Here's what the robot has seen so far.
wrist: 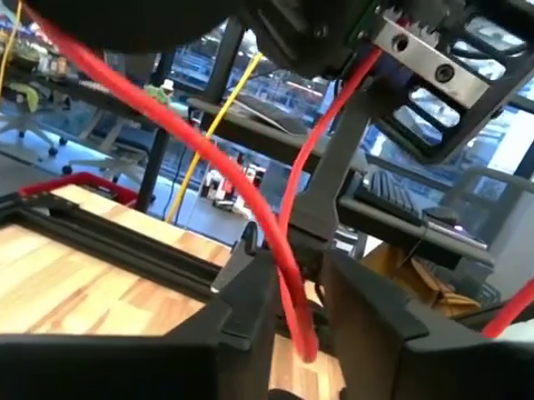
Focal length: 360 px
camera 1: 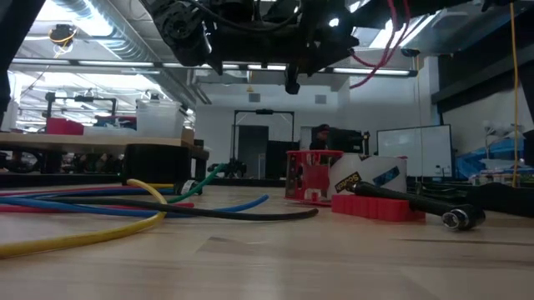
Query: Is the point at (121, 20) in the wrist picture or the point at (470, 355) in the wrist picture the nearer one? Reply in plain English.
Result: Out of the point at (121, 20) in the wrist picture and the point at (470, 355) in the wrist picture, closest to the camera is the point at (470, 355) in the wrist picture.
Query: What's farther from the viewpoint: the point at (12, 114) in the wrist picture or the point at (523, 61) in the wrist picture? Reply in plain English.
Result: In terms of distance to the camera, between the point at (12, 114) in the wrist picture and the point at (523, 61) in the wrist picture the larger belongs to the point at (12, 114) in the wrist picture.
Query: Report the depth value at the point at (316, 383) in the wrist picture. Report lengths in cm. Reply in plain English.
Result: The distance between the lens and the point at (316, 383) in the wrist picture is 40.2 centimetres.
